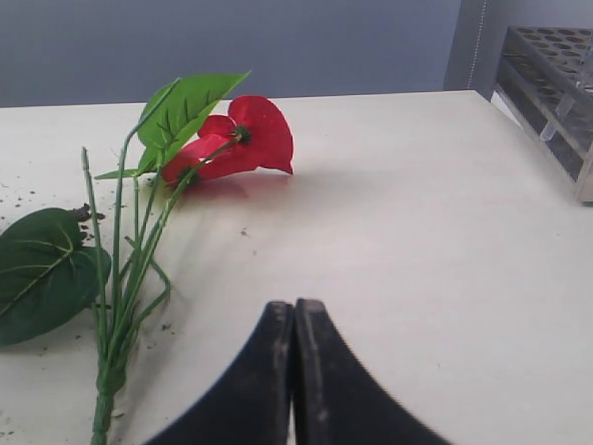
Q1. Pixel (305, 319) nearer to the lens than pixel (13, 88)?
A1. yep

Q2. For pixel (512, 273) and pixel (115, 163), which is farther from the camera?
A2. pixel (115, 163)

Q3. How far back from the lens is pixel (428, 371)? Give it in centimetres. Just the number.
A3. 32.9

Q4. For this image, is the camera closer to pixel (29, 94) or not, when compared with pixel (52, 244)?
A4. nope

